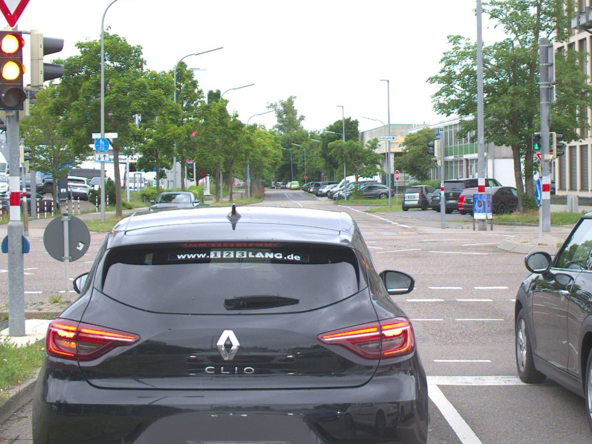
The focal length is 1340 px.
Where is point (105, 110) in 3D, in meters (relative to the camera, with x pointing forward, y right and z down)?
(54.72, -7.76, -4.54)

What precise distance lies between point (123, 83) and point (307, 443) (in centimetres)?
5053

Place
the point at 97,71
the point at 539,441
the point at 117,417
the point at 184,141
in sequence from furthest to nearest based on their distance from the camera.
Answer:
the point at 184,141 → the point at 97,71 → the point at 539,441 → the point at 117,417

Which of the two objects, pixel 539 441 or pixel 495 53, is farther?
pixel 495 53

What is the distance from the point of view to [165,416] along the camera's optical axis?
540 cm

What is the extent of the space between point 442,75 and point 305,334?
53290 mm

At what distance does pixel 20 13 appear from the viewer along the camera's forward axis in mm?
13726

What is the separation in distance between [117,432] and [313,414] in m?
0.78

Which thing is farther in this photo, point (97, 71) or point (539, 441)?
point (97, 71)

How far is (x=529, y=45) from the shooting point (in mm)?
58024

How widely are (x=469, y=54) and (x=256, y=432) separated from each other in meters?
52.6

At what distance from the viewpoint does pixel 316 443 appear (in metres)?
5.38

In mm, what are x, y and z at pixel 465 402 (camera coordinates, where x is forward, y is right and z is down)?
(9752, 1230, 1304)

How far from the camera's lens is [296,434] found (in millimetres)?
5357

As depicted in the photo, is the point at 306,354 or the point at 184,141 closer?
the point at 306,354

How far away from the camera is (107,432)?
5311 mm

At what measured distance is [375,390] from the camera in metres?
5.40

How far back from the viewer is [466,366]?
1169 centimetres

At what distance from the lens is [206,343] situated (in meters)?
5.41

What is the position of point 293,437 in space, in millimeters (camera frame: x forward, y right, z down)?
(5402, -9, 863)

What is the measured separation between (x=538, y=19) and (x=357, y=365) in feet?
170

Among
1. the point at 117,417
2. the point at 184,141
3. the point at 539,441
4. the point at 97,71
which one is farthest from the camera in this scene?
the point at 184,141

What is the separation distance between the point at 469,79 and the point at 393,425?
54082mm
